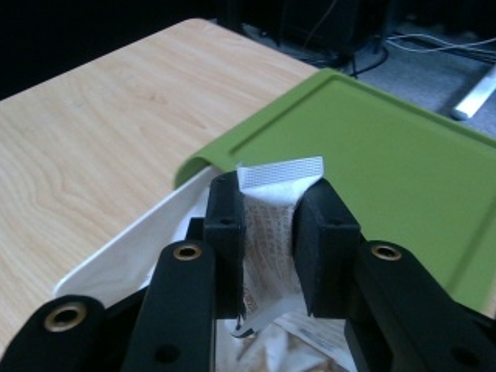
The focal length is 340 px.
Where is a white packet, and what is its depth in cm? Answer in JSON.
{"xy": [273, 183], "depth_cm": 9.1}
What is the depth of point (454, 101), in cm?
141.2
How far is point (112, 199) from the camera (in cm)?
31.9
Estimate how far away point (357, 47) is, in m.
1.53
